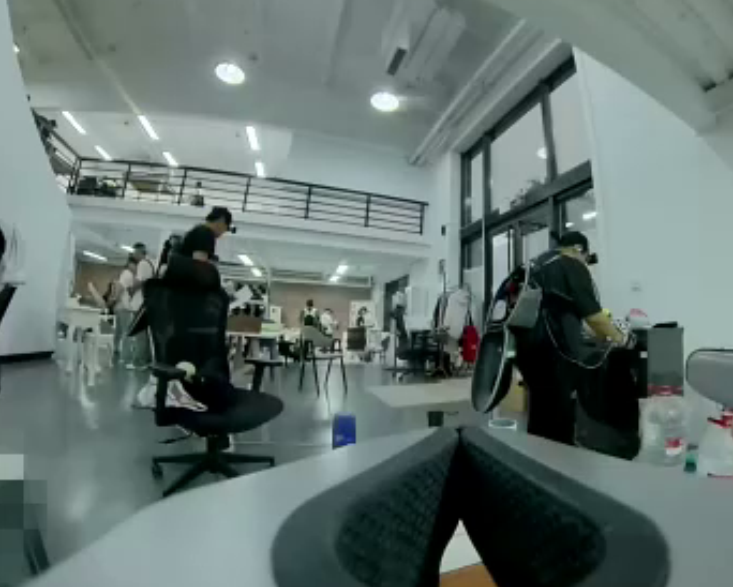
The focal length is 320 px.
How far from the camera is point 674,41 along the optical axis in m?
1.102

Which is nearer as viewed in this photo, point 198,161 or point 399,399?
point 399,399

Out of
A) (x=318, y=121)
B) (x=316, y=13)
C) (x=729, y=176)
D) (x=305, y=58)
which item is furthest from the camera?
(x=318, y=121)

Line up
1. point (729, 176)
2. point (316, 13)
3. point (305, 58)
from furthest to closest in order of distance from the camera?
point (305, 58) → point (316, 13) → point (729, 176)

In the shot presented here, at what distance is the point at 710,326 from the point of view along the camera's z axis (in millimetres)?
1548

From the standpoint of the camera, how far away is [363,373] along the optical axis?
5414 mm

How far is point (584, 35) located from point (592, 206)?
2.428 m

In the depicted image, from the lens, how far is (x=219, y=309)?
1952 millimetres

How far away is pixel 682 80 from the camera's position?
48.49 inches

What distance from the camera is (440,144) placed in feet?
20.774

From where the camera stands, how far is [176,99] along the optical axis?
6214mm

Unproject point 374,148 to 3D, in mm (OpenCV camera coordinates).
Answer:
(72, -3330, 7166)

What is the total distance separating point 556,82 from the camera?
3.580 metres

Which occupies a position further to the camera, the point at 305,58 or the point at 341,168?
the point at 341,168

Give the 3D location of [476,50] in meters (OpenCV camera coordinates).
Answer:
(1.673, -4.179, 4.450)

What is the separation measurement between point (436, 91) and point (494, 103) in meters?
1.601

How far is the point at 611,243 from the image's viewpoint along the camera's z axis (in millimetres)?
2465

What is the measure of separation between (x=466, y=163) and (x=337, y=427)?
6.529m

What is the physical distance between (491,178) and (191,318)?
5.206m

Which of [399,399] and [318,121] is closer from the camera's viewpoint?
[399,399]

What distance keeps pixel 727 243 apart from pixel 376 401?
3.694 meters

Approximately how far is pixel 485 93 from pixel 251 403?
18.418ft

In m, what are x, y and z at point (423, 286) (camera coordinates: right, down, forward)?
(1.215, -0.157, 6.994)
